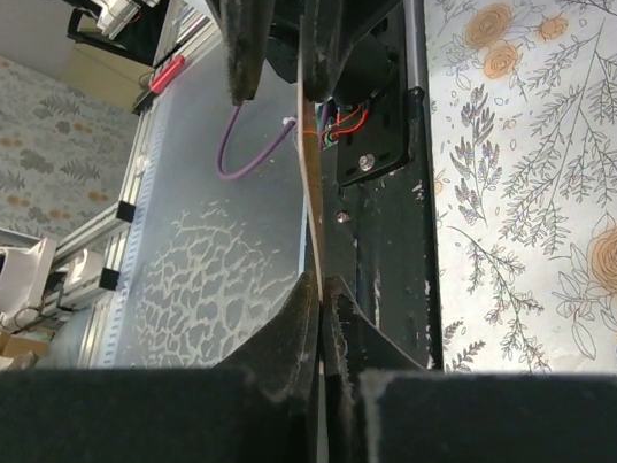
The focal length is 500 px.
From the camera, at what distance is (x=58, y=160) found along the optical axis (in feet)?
6.696

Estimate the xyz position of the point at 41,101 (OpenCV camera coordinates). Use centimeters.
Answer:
(-110.9, -54.1, 208.7)

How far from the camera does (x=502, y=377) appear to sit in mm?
33

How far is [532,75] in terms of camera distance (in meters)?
0.330

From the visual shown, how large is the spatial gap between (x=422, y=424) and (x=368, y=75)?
40.5 centimetres

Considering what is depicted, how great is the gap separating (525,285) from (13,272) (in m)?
0.875

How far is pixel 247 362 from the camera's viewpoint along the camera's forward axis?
0.081 m

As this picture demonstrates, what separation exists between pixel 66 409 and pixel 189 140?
27.61 inches

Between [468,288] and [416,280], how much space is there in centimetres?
4.0

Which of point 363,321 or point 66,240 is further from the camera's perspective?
point 66,240

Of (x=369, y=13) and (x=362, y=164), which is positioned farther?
(x=362, y=164)

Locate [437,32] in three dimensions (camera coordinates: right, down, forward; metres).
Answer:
(0.109, -0.168, 0.413)

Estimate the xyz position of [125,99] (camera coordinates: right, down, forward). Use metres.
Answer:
(-0.854, -0.620, 2.341)

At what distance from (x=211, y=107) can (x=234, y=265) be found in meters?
0.278

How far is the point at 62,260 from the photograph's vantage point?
0.900 meters

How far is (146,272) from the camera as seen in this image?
0.655 metres

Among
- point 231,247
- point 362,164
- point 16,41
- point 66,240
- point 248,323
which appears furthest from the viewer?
point 16,41

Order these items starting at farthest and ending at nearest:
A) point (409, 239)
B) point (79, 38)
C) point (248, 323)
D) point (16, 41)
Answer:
point (16, 41)
point (79, 38)
point (248, 323)
point (409, 239)

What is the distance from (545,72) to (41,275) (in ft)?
2.836

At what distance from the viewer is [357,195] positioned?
1.347 feet

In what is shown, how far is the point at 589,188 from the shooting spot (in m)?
0.276

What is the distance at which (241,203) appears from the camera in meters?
0.539

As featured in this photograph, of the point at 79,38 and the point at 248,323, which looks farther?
the point at 79,38
